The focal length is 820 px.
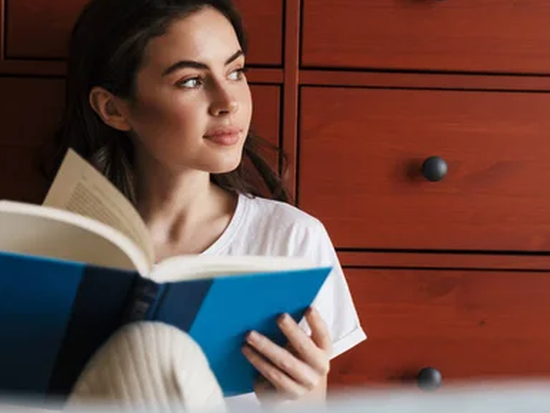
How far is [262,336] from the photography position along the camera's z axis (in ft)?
2.86

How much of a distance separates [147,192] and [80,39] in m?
0.24

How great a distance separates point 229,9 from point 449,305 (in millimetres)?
559

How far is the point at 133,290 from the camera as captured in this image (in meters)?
0.75

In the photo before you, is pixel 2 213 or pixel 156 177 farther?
pixel 156 177

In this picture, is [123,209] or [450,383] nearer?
[123,209]

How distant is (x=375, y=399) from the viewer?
0.25 metres

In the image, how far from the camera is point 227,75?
1102 mm

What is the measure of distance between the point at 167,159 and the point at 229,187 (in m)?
0.16

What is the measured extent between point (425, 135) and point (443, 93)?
0.07 m

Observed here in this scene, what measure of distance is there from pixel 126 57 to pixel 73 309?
1.47ft

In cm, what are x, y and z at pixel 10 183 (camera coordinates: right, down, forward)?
(-40, -4, 126)

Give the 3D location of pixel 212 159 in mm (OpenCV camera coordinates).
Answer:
(-84, -63, 1097)

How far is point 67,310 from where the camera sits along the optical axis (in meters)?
0.76

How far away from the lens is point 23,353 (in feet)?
2.61

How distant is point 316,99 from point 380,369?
43 cm

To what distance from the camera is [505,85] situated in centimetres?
125

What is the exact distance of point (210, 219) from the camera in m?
1.21

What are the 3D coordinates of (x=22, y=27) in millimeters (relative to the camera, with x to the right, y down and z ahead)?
(-379, -268, 1230)

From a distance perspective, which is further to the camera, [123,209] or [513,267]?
[513,267]

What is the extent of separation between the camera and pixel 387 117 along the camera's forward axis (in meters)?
1.25
